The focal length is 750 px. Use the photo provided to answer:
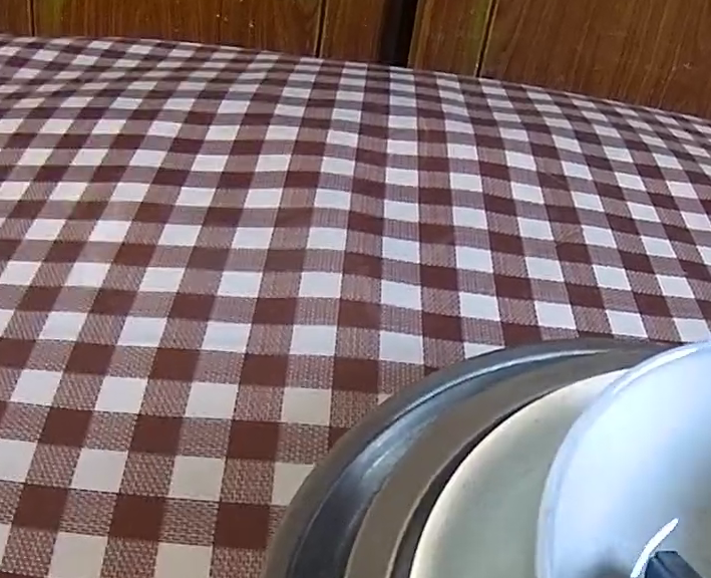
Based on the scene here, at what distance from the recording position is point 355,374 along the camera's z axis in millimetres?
244

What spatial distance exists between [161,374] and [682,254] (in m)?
0.237

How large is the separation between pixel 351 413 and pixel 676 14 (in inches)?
18.19

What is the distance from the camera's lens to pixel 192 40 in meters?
0.595

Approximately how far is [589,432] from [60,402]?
17.1cm

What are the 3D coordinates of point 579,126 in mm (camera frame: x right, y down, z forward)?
(128, -98, 421)

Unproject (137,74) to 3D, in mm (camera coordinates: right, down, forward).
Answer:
(-137, -133, 437)

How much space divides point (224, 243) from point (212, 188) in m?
0.043

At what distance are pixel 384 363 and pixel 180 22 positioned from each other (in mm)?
448

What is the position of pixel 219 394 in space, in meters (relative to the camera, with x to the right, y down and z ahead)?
(-0.044, 0.032, 0.234)

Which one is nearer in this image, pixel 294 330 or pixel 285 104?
pixel 294 330

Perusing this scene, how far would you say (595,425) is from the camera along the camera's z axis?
127 millimetres

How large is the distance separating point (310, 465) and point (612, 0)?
0.466m

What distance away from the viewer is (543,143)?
15.33 inches

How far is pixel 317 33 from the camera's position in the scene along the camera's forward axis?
0.586 metres

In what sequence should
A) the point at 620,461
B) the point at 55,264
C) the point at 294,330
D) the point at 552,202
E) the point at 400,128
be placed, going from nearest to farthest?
the point at 620,461 → the point at 294,330 → the point at 55,264 → the point at 552,202 → the point at 400,128

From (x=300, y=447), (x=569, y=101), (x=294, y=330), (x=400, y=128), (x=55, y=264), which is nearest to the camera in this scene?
(x=300, y=447)

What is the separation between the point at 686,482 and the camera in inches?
5.73

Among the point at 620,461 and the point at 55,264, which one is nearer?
the point at 620,461

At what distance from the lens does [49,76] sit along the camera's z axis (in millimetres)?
430

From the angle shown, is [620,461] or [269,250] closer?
[620,461]

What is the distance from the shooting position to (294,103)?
0.400 metres

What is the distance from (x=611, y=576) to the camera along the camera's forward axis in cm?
12.7
